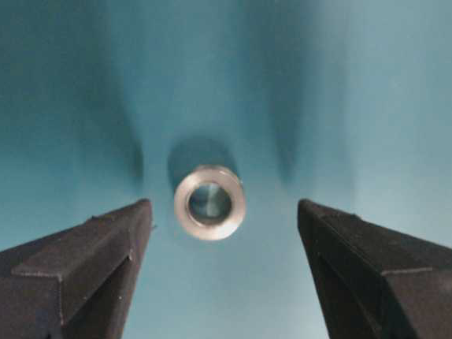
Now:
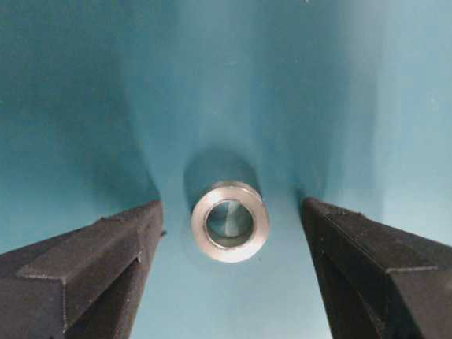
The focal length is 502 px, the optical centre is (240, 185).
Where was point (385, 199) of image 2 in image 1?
[354, 177]
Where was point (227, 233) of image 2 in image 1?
[208, 214]
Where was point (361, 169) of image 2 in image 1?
[331, 150]
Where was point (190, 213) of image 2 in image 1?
[172, 195]
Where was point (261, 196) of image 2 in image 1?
[239, 178]
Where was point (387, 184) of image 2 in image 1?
[355, 163]
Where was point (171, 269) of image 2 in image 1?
[158, 248]
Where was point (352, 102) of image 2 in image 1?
[320, 88]
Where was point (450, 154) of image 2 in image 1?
[412, 135]
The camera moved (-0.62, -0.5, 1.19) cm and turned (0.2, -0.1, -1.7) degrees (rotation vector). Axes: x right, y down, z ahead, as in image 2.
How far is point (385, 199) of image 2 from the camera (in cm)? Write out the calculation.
Match in image 1: (354, 177)
Lens distortion: small
Without the rotation = (354, 177) rotated by (-0.2, 0.1, 1.7) degrees = (355, 182)
Shift in x = 355 - 385 = -30 px
Pixels from centre = 355 - 240 = 115 px
Depth = (focal length × move right - pixels from centre × move ahead) / shift = (502 × (-0.62) - 115 × 1.19) / (-30) = (-311.24 - 136.85) / (-30) = -448.09 / (-30) = 14.9 cm
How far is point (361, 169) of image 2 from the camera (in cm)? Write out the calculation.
Match in image 1: (331, 150)
Lens distortion: small
Without the rotation = (331, 150) rotated by (-0.2, 0.1, 1.7) degrees = (333, 154)
Shift in x = 333 - 361 = -28 px
Pixels from centre = 333 - 240 = 93 px
Depth = (focal length × move right - pixels from centre × move ahead) / shift = (502 × (-0.62) - 93 × 1.19) / (-28) = (-311.24 - 110.67) / (-28) = -421.91 / (-28) = 15.1 cm
